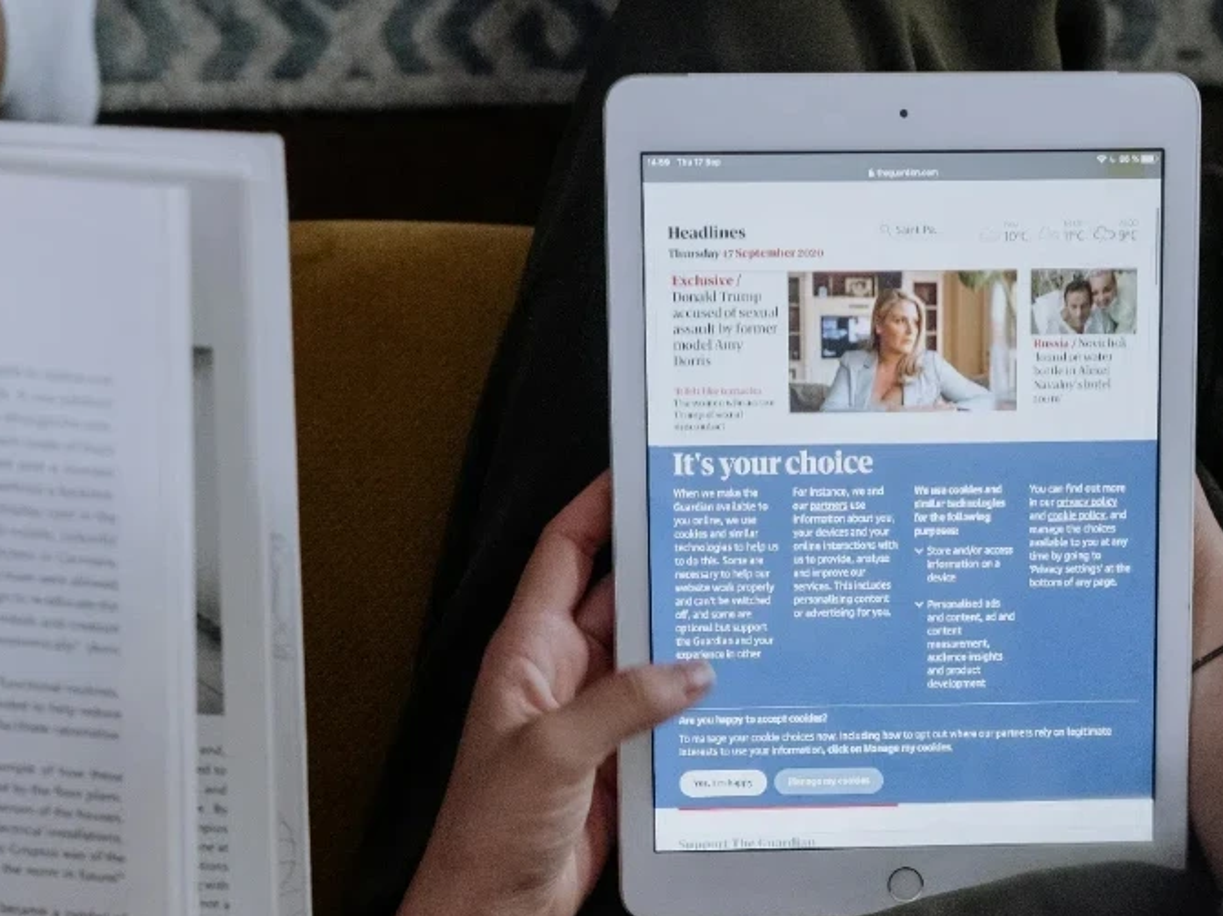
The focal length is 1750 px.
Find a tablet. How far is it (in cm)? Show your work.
Position in the image: (898, 482)
Edges: (884, 905), (913, 81)
Apparent span = √((913 − 884)² + (905 − 81)²) = 825 px
Physical span ≈ 23.8 cm
Distance from the camera = focal length × physical span / apparent span = 1750 × 23.8 / 825 = 50.5 cm
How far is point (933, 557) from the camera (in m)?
0.506
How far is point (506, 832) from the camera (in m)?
0.471
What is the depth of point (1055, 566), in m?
0.508
